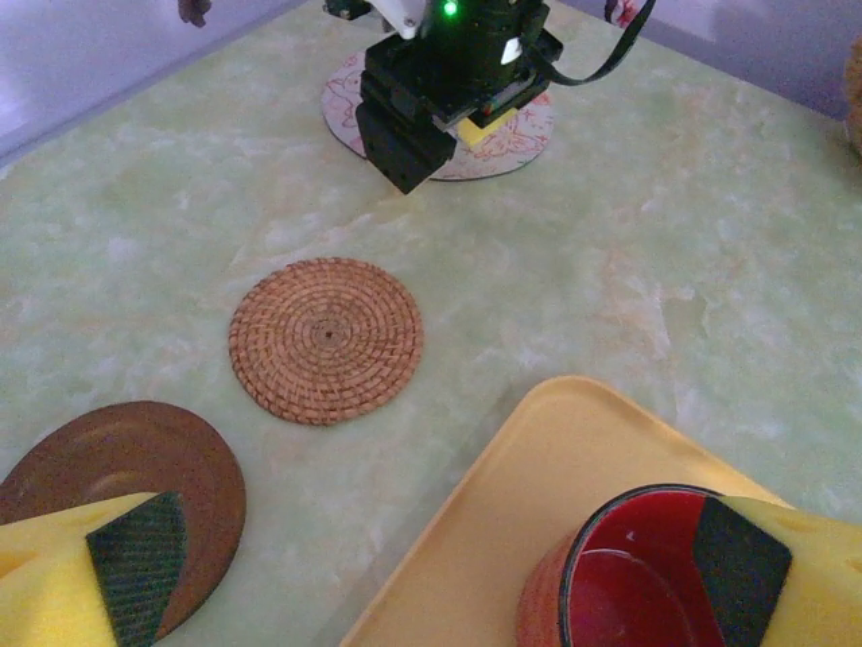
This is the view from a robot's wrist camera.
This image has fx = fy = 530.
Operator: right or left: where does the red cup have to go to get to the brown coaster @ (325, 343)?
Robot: Left.
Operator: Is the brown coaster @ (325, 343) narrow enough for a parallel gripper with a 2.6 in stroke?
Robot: No.
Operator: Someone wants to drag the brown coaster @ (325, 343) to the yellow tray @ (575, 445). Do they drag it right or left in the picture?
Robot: Right.
